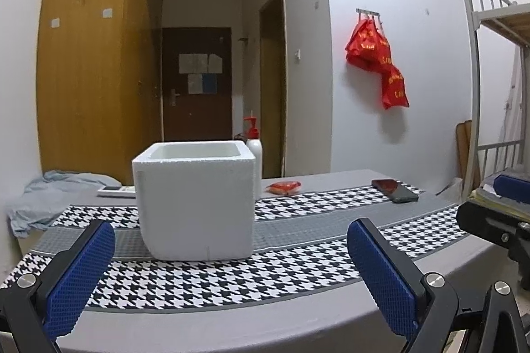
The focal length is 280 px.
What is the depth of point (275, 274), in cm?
36.4
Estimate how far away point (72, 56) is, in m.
1.464
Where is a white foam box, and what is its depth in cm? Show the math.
Pixel: (195, 200)
Opposite edges: (136, 202), (256, 200)
Span in pixels = √((256 − 136)² + (202 − 200)²) = 120 px
Physical span ≈ 17.4 cm
Depth = focal length × physical span ÷ span in pixels = 280 × 17.4 ÷ 120 = 40.6 cm
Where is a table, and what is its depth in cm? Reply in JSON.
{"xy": [228, 327], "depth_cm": 26.1}
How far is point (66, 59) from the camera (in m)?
1.461
